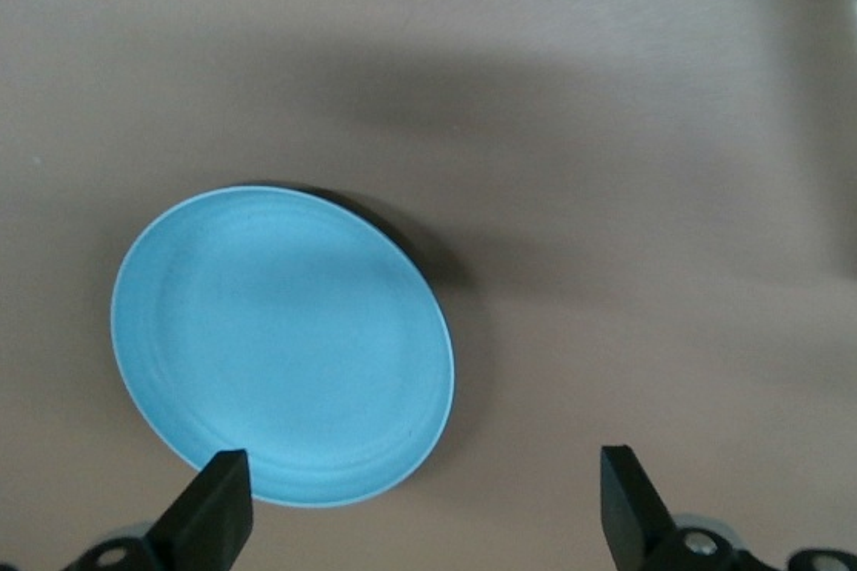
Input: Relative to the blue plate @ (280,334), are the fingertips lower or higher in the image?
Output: Lower
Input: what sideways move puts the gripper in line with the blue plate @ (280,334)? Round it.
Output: Left by 10 centimetres
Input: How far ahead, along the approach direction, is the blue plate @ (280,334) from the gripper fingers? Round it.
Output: About 19 centimetres
